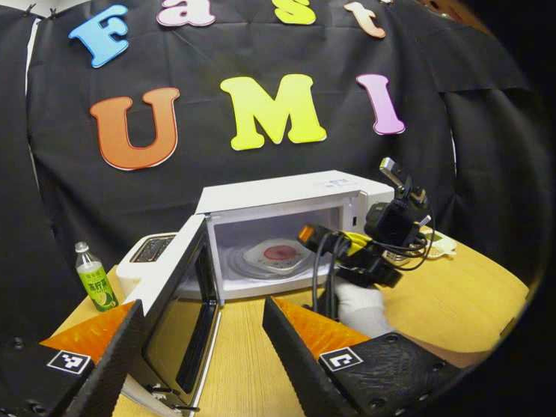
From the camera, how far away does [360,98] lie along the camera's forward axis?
2.577 ft

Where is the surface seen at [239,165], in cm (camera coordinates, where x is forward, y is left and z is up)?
(73.1, 11.9, 15.2)

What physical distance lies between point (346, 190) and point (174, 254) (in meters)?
0.34

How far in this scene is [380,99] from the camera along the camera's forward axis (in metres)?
0.80

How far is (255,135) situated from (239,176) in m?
0.16

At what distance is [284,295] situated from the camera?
488 mm

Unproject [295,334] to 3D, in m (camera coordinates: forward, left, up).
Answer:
(0.105, -0.013, -0.071)

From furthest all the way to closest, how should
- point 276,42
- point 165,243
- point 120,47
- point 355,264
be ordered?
point 276,42, point 120,47, point 165,243, point 355,264

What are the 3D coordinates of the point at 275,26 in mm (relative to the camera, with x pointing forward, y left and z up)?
(656, -58, 761)

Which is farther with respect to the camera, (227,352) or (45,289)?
(45,289)

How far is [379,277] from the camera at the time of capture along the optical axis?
292mm

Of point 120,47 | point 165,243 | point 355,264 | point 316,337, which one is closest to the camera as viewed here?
point 316,337

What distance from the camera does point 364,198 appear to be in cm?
44.0

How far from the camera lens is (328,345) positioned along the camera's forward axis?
0.09 m

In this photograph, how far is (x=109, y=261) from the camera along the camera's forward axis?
649 millimetres

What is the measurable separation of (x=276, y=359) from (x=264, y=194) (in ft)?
1.14

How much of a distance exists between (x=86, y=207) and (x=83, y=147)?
227mm

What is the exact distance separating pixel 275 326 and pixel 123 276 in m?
0.34

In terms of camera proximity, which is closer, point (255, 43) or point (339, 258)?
point (339, 258)

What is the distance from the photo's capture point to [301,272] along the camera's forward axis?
0.51 meters

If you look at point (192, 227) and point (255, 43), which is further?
point (255, 43)

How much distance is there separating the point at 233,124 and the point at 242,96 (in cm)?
11.7

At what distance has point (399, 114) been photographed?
83.5cm
